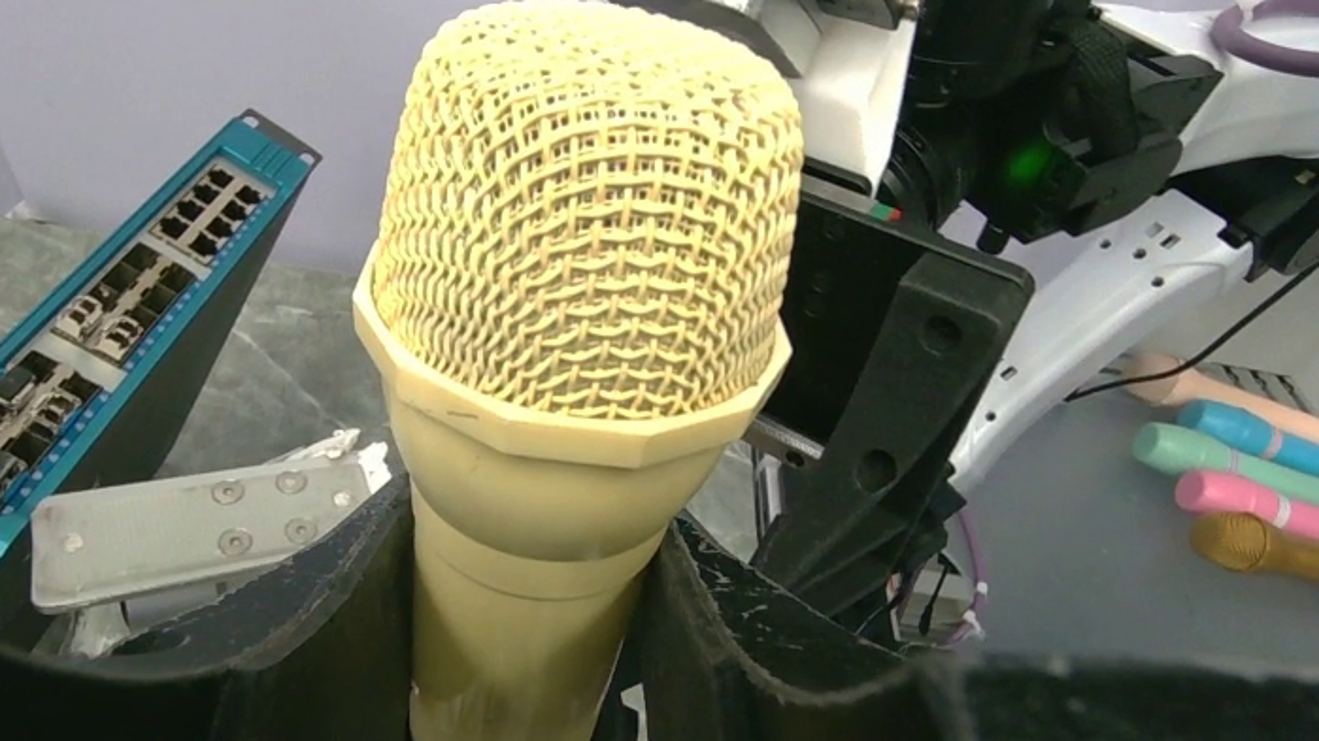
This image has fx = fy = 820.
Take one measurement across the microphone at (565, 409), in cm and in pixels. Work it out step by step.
Real span ≈ 3.7 cm
Endpoints: (386, 397), (750, 422)
Span in the image = √((750 - 386)² + (422 - 397)²) = 365 px
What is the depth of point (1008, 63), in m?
0.21
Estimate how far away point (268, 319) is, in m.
0.70
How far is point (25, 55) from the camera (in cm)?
67.1
